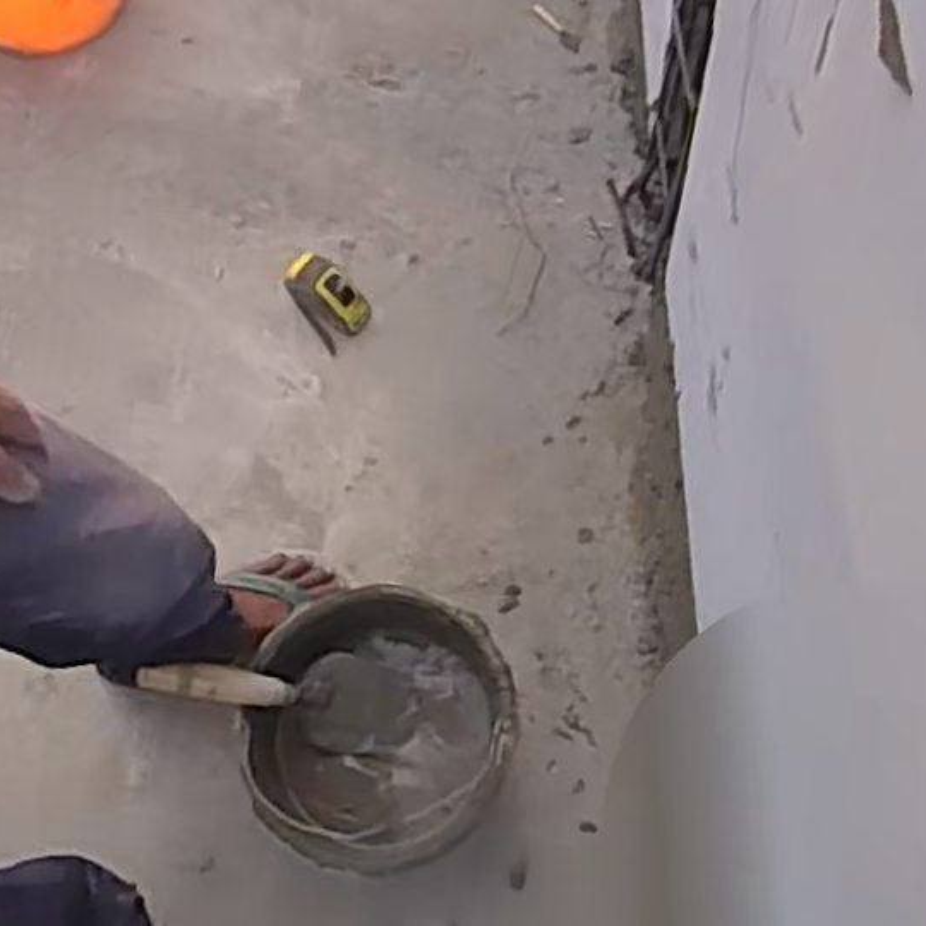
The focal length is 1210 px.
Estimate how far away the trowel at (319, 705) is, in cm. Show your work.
Endpoints: (137, 670), (400, 744)
Physical size ≈ 24.6 cm
Apparent size = √((400 − 137)² + (744 − 670)²) = 273 px
Distance = focal length × physical size ÷ apparent size = 1210 × 24.6 ÷ 273 = 109.0 cm
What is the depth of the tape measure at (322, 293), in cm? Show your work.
Endpoints: (293, 259), (365, 327)
Physical size ≈ 11.4 cm
Apparent size = √((365 − 293)² + (327 − 259)²) = 99 px
Distance = focal length × physical size ÷ apparent size = 1210 × 11.4 ÷ 99 = 139.3 cm
